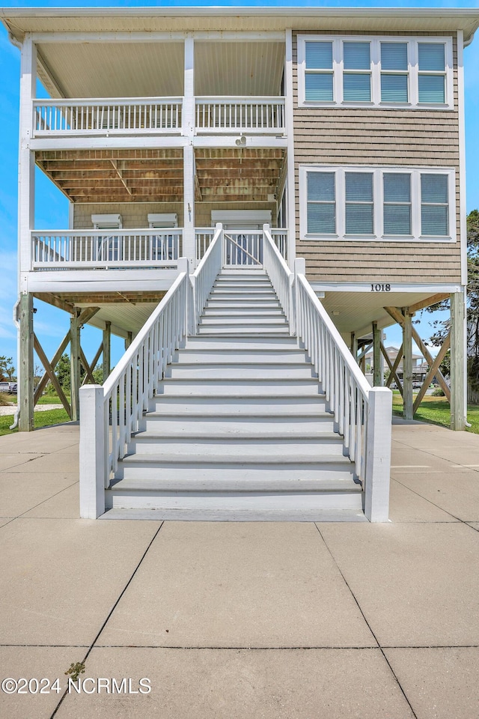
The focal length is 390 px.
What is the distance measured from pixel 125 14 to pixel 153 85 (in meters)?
2.34

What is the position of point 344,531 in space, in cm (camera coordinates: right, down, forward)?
(85, 138, 317)

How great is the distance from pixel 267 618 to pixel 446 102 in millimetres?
11229

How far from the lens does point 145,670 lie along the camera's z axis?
1.75m

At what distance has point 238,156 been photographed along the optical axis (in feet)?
31.7

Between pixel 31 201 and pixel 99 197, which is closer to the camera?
pixel 31 201

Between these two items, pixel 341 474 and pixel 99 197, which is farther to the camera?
pixel 99 197

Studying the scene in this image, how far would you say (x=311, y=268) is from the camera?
9031mm

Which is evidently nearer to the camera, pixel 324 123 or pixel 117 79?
pixel 324 123

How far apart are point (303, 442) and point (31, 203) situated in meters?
8.66

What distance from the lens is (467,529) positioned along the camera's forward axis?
329 cm

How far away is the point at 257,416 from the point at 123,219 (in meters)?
10.3

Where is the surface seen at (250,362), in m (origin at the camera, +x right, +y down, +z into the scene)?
(0.15, 0.05, 5.31)

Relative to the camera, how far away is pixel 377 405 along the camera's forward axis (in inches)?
129

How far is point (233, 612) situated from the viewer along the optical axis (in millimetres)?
2137

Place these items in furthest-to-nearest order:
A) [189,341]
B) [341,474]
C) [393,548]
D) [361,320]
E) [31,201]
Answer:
[361,320] → [31,201] → [189,341] → [341,474] → [393,548]

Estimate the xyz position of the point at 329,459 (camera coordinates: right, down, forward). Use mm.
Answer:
(870, 964, 3801)

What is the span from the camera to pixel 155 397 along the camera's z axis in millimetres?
4641

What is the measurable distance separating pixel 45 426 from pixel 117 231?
16.8ft

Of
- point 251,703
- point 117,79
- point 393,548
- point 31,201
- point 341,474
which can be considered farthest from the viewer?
point 117,79

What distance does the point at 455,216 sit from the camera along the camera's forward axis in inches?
359

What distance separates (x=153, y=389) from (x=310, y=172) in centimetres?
695

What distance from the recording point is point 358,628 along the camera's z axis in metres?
2.02
